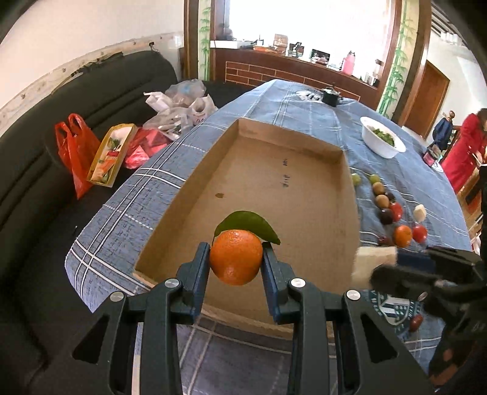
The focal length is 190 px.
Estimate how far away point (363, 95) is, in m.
0.875
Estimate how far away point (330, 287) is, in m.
0.175
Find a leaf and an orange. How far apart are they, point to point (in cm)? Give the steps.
Leaf: pixel (249, 221), depth ≈ 11.6 cm
Orange: pixel (236, 252), depth ≈ 9.9 cm
Gap in the image plane ≈ 1.8 cm
Depth gap = 11.6 - 9.9 = 1.7 cm
Total distance = √(gap in the image plane² + depth gap²) = √(1.8² + 1.7²) = 2.5 cm
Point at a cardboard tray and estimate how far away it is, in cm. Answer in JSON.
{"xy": [286, 176], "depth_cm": 28.1}
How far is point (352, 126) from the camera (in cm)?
44.9
